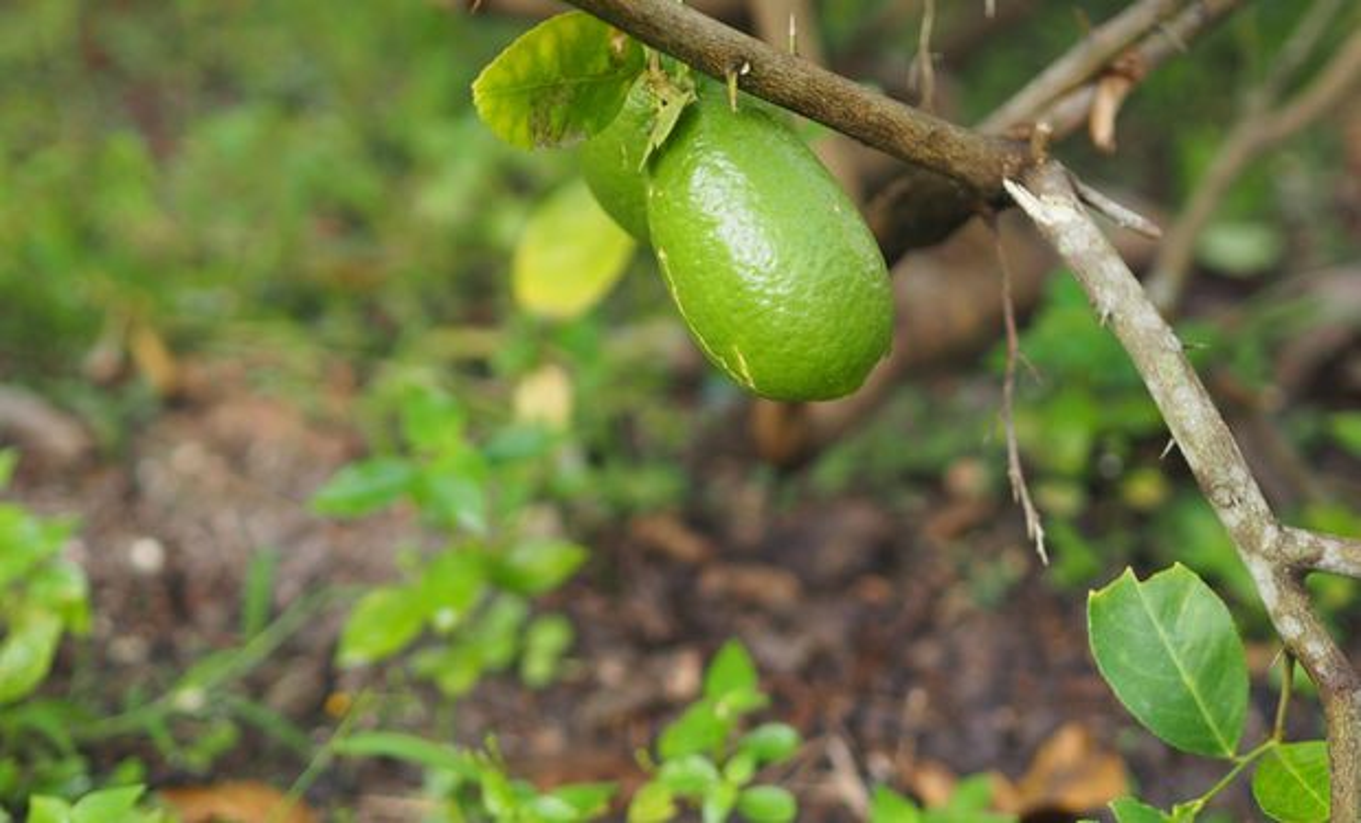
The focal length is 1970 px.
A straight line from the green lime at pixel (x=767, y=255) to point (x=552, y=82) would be fifty-five millimetres long.
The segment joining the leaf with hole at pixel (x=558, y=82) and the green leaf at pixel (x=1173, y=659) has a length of one hundred seventy millimetres.
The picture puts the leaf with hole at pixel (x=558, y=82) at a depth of three hundred ninety-two millimetres.
